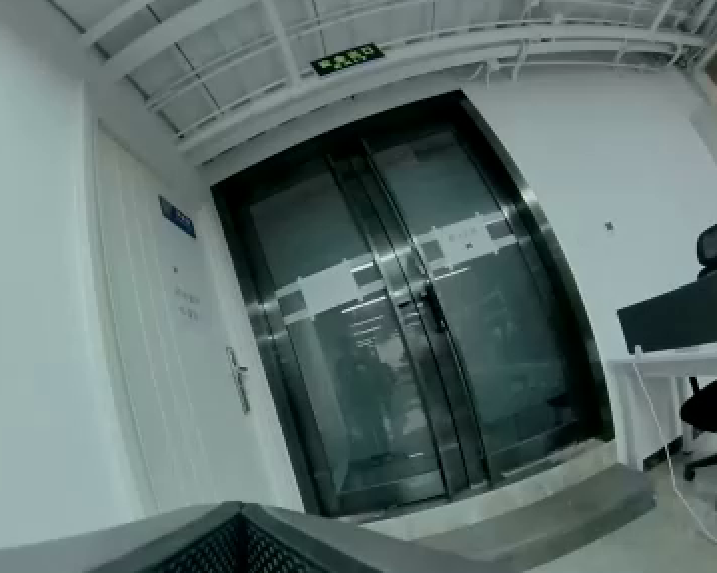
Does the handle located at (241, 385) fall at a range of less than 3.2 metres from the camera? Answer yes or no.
yes

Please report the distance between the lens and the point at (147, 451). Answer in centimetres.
54.7 centimetres

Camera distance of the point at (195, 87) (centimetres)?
151.7 centimetres

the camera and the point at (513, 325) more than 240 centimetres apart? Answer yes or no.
no

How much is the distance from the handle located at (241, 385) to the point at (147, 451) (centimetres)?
74.8 centimetres

